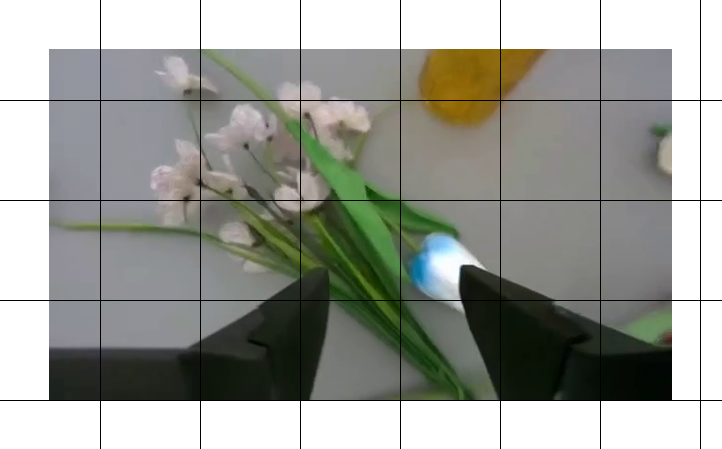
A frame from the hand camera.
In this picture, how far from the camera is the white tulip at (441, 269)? Looks like 17.3 cm.
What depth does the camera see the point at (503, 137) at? Around 22.0 cm.
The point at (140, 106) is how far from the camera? It's roughly 20.7 cm from the lens.
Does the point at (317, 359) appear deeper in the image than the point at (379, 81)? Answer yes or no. no
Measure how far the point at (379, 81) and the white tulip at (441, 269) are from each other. approx 14.0 cm
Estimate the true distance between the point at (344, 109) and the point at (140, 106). Best guess: 13.5 cm.
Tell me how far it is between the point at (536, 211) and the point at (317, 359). Estimated: 18.2 cm.
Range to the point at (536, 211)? That's 21.0 cm.
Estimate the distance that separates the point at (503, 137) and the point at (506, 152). ~1.2 cm
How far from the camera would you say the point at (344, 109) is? Somewhere near 20.9 cm.
